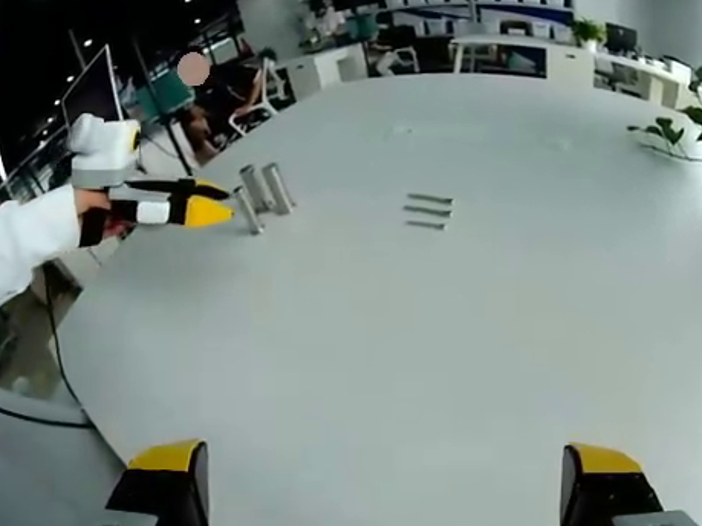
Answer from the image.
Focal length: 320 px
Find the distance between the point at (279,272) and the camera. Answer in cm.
31.7 centimetres.
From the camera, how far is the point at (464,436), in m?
0.161 metres.
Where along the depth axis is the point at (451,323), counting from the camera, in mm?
224 millimetres.
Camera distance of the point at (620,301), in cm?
19.2 centimetres.
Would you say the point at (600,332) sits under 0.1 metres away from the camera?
Nope.
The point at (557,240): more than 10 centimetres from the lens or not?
Yep.
